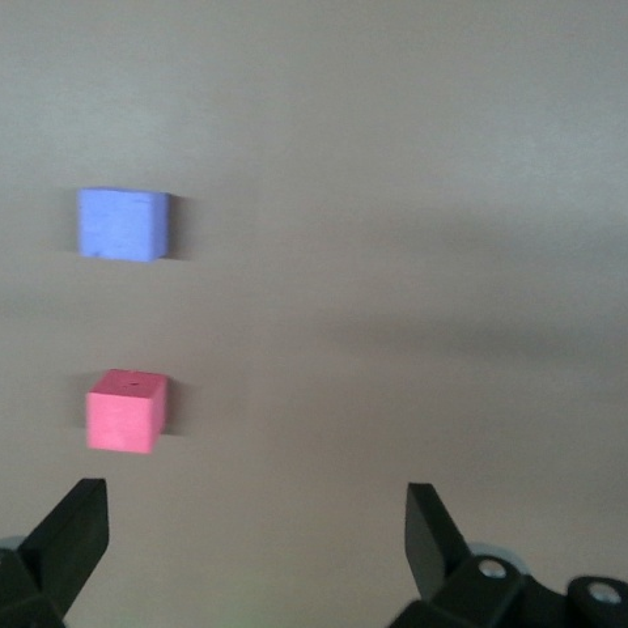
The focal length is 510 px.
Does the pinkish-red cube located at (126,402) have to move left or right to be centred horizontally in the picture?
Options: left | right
right
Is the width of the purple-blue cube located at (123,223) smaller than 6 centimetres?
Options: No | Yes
No
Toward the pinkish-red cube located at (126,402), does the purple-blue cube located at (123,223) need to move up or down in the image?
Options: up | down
down
